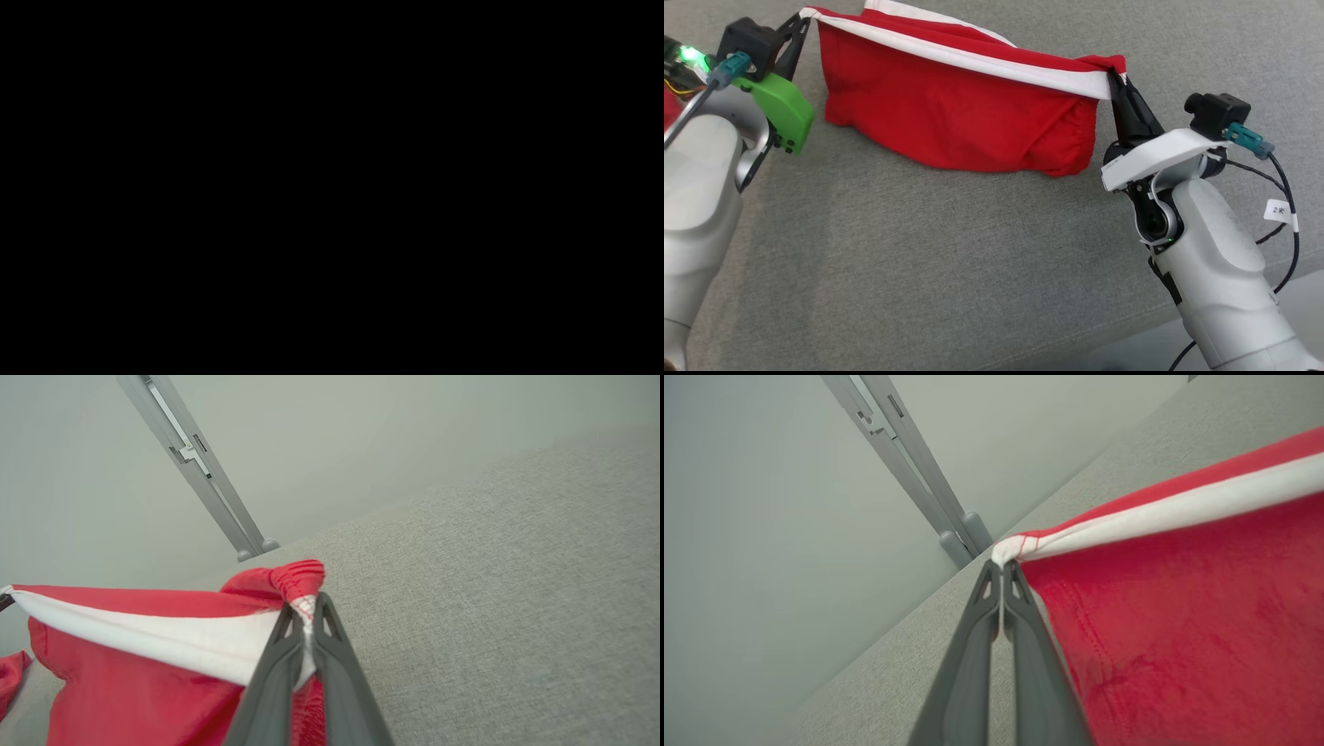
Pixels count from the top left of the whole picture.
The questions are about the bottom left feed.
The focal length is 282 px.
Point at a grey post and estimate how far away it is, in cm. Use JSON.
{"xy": [207, 483], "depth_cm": 58.4}
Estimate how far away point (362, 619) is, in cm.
20.4
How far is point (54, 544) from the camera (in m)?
0.660
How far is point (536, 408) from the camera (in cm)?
50.2
